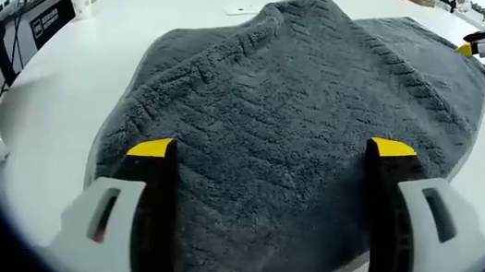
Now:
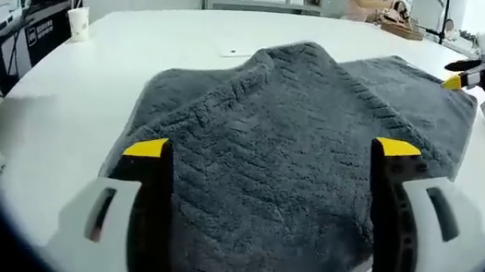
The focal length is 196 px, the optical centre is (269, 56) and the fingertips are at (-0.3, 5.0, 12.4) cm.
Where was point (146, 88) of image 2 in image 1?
[148, 50]
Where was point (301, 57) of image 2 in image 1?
[312, 11]
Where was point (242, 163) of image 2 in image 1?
[249, 121]
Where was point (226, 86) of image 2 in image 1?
[233, 39]
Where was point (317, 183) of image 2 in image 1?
[333, 143]
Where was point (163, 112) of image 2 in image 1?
[163, 71]
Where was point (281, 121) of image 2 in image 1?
[292, 75]
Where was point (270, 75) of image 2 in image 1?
[279, 28]
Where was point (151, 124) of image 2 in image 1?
[149, 83]
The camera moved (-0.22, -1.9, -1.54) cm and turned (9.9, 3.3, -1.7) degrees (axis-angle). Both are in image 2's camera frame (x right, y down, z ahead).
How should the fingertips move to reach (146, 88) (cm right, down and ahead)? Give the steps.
Match in image 1: (148, 50)
Lens distortion: too large to triangulate
Depth ≈ 22.0 cm
Right of the camera ≈ -16.4 cm
Down from the camera ≈ 4.3 cm
From the fingertips = (right, down, depth) - fingertips = (-16.4, 4.3, 22.0) - (-0.3, 5.0, 12.4) = (-16.1, -0.7, 9.6) cm
Between the fingers? no
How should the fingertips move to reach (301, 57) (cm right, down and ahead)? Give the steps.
Match in image 1: (312, 11)
Lens distortion: too large to triangulate
Depth ≈ 32.8 cm
Right of the camera = (x - centre x) * depth / focal length = (301 - 269) * 32.8 / 196 = 5.4 cm
Down from the camera = (y - centre y) * depth / focal length = (57 - 56) * 32.8 / 196 = 0.2 cm
From the fingertips = (right, down, depth) - fingertips = (5.4, 0.2, 32.8) - (-0.3, 5.0, 12.4) = (5.7, -4.8, 20.4) cm
Between the fingers? no
